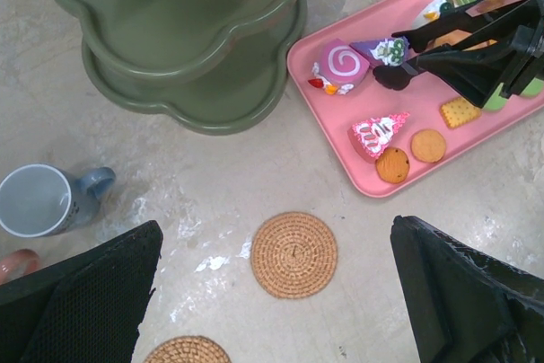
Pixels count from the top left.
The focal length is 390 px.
Suppose the image is cut in two down the middle and only the right piece is saved. Is the part of the pink tray at <372, 101> in the saved piece?
A. no
B. yes
B.
If this photo were flipped vertically, would the grey-blue cup at <47, 203> appear on the left or right side of the gripper?
A. right
B. left
B.
